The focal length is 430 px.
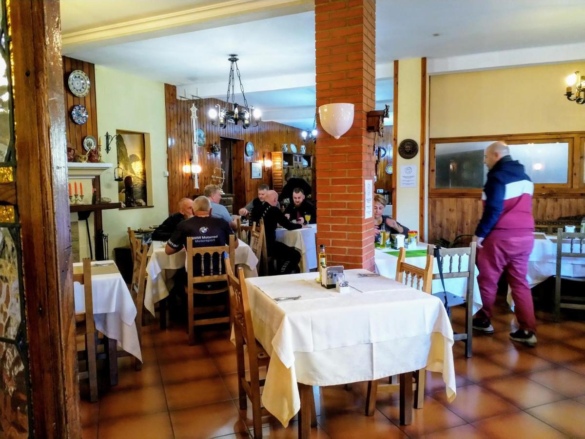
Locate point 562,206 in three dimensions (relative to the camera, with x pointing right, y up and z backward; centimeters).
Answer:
(390, 19, -627)

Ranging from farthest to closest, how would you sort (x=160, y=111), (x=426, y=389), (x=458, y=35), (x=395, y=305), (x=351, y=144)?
(x=160, y=111) → (x=458, y=35) → (x=351, y=144) → (x=426, y=389) → (x=395, y=305)

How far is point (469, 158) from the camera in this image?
21.8ft

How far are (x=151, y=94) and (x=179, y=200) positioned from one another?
6.20 feet

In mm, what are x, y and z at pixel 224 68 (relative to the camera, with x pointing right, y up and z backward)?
(-1042, 2337, -6711)

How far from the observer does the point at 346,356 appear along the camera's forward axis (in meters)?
2.20

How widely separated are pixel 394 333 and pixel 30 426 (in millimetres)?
1636

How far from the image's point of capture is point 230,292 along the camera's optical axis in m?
2.78

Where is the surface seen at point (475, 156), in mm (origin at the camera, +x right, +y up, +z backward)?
(2784, 955, -6629)

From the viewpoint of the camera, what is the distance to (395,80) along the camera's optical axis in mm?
6496

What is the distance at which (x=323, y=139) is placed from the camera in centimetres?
372

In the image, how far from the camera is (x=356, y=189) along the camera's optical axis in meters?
3.61

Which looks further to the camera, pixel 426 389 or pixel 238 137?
pixel 238 137

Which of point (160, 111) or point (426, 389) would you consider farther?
point (160, 111)

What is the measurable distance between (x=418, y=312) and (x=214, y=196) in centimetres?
373

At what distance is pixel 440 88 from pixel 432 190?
1.57 m

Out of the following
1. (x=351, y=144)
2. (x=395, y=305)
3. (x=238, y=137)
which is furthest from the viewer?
(x=238, y=137)

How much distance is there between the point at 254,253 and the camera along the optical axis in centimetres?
495

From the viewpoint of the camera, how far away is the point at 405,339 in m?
2.29

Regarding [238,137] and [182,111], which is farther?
[238,137]

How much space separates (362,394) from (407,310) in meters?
0.91

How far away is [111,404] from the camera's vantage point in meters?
2.80

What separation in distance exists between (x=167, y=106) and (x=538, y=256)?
622cm
